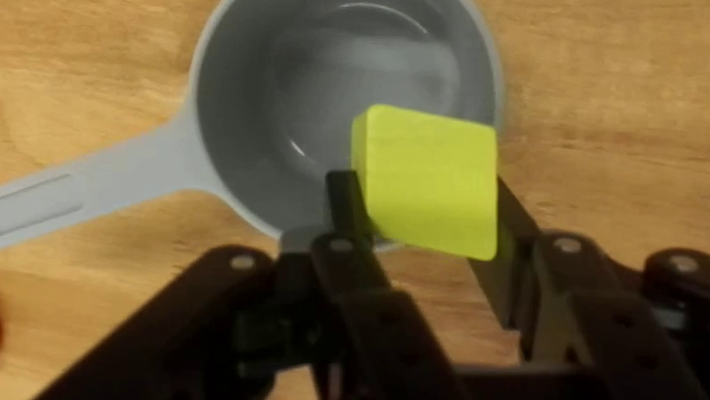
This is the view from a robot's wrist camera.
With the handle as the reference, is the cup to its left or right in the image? right
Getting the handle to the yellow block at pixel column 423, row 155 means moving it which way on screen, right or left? right
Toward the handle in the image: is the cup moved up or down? down
